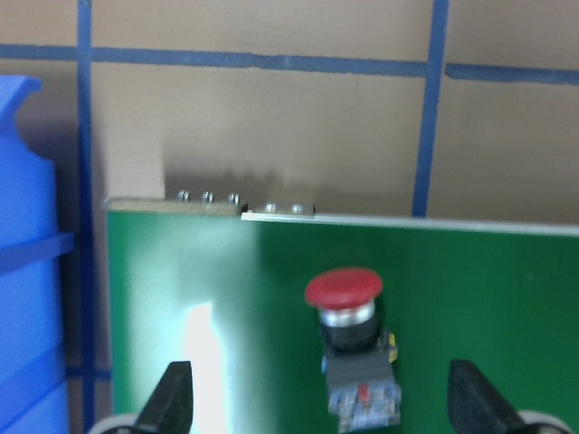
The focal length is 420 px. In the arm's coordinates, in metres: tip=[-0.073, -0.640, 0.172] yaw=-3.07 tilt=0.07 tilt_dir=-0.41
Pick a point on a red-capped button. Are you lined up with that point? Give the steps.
Red-capped button: pixel (342, 288)
Spot straight below the gripper: (323, 310)
Offset right in the picture ≈ 0.011 m
Offset up in the picture ≈ 0.012 m
Picture right, in the arm's axes = (cos(yaw), sin(yaw)) = (cos(-3.07), sin(-3.07)) = (-0.997, -0.072)
Picture up, in the arm's axes = (-sin(yaw), cos(yaw)) = (0.072, -0.997)
Move = offset right × picture right + offset up × picture up = 0.011 × (-0.997, -0.072) + 0.012 × (0.072, -0.997) = (-0.010, -0.013) m
New position = tip + move = (-0.073, -0.640) + (-0.010, -0.013) = (-0.083, -0.653) m
Length of the move = √((-0.010)² + (-0.013)²) = 0.016 m
Lined up (within 0.02 m)? 0.016 < 0.02, so yes
